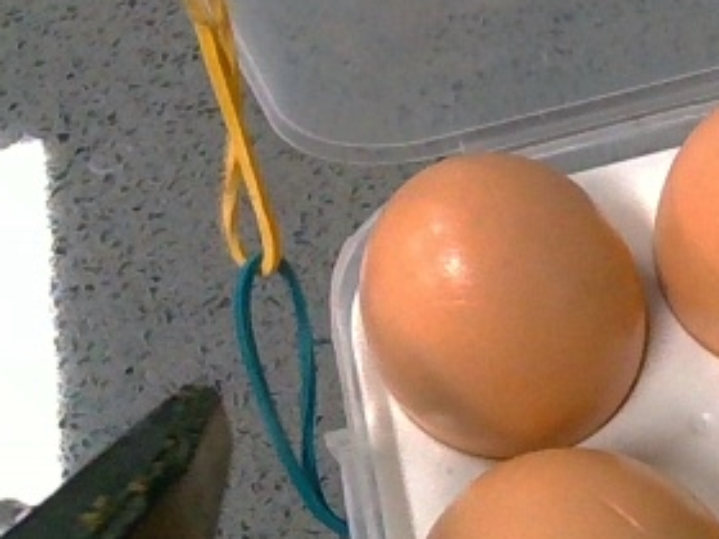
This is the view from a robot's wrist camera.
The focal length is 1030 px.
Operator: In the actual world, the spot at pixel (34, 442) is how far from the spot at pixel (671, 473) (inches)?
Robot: 4.9 in
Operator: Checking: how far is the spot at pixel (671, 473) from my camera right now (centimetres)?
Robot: 14.4 cm
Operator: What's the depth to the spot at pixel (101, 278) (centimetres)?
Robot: 22.4 cm
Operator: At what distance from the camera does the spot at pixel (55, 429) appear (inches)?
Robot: 8.2 in
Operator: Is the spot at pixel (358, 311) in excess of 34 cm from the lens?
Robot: No
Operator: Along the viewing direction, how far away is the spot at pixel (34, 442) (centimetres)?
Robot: 20.8 cm
